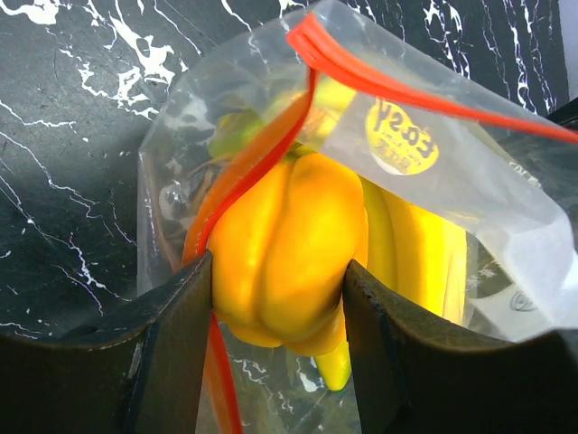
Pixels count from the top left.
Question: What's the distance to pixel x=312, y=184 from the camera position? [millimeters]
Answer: roughly 137 millimeters

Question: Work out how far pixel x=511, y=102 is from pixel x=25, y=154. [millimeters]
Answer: roughly 449 millimeters

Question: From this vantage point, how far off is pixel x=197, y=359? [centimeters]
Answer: roughly 11 centimeters

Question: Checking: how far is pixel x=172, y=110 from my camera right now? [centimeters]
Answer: roughly 20 centimeters

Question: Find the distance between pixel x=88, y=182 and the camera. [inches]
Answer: roughly 7 inches

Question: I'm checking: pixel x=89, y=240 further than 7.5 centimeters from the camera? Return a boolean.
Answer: true

